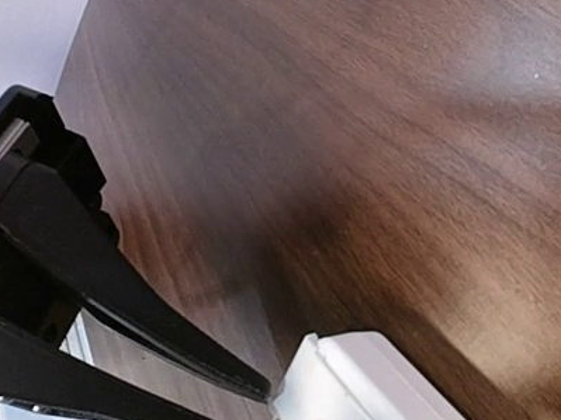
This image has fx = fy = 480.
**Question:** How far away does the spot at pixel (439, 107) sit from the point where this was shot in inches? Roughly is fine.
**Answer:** 4 inches

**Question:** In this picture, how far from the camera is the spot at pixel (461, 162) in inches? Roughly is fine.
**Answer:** 4 inches

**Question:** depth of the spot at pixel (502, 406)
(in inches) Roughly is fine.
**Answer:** 4 inches

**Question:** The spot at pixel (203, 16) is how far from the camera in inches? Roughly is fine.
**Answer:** 9 inches

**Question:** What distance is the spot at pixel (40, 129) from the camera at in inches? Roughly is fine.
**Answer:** 5 inches

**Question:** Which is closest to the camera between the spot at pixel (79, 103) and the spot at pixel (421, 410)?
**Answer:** The spot at pixel (421, 410)

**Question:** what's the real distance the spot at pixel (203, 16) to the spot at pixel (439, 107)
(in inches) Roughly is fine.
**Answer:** 6 inches

